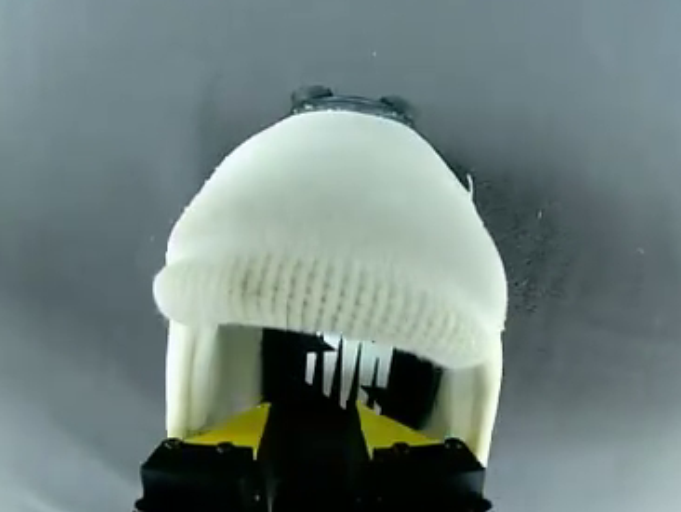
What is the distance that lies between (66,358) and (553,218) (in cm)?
24.8

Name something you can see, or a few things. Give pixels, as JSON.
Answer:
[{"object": "white knit collar", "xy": [335, 272]}]

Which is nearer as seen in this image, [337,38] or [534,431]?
[337,38]

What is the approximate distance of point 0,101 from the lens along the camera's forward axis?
0.449 ft

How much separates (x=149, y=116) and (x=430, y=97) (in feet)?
0.375

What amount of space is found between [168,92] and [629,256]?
0.223m

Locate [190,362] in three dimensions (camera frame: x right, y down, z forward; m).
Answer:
(-0.037, 0.027, 0.090)

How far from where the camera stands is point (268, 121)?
0.143 meters

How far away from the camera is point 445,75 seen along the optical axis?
0.139 meters

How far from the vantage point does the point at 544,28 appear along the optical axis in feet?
0.437

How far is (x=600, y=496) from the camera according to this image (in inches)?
7.42

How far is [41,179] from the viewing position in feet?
0.481

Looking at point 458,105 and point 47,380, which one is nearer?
point 458,105

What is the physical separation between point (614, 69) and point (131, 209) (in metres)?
0.231

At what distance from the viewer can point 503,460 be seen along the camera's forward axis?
0.581 feet

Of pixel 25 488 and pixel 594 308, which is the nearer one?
pixel 594 308

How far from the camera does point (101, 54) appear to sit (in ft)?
0.444

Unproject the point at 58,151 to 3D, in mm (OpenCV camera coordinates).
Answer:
(-131, -50, 144)
